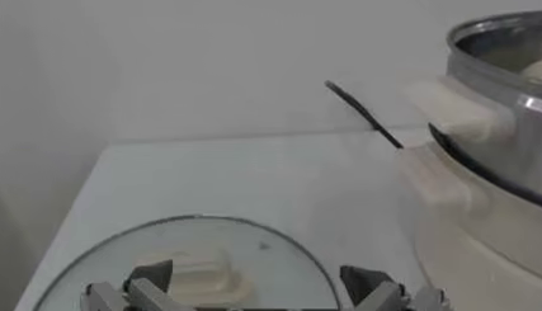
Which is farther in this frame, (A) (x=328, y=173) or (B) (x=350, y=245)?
(A) (x=328, y=173)

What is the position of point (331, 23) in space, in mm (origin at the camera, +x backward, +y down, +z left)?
(-620, -190, -86)

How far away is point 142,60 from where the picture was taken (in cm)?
61.5

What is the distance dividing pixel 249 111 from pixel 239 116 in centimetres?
1.8

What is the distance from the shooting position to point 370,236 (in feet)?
1.567

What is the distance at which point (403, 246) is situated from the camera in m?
0.463

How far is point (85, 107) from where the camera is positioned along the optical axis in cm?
63.8

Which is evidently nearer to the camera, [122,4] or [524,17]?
[524,17]

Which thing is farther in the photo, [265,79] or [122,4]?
[265,79]

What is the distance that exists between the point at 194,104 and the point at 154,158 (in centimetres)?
10.6

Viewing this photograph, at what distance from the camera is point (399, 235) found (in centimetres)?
47.8

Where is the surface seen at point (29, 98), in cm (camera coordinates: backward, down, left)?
(-62.1, -8.9, 37.5)

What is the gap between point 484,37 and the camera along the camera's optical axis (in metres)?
0.408

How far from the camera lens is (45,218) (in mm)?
722

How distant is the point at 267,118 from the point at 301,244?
0.273 m

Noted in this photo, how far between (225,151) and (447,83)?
37.5 cm

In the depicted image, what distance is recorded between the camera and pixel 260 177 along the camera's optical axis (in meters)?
0.582
